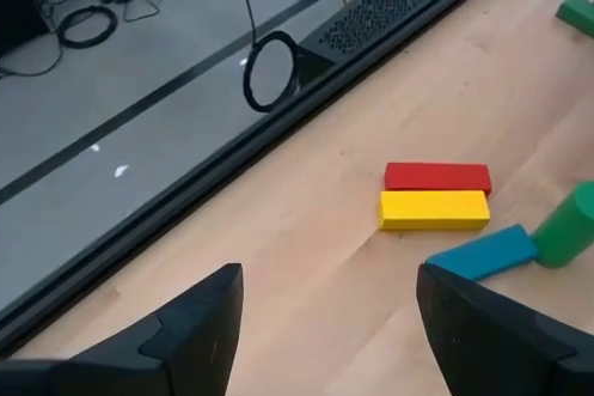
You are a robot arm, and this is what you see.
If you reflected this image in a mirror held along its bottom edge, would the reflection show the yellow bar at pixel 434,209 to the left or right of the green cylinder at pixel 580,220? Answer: left
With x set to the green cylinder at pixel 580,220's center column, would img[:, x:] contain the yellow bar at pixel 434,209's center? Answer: no
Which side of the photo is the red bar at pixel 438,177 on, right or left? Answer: right
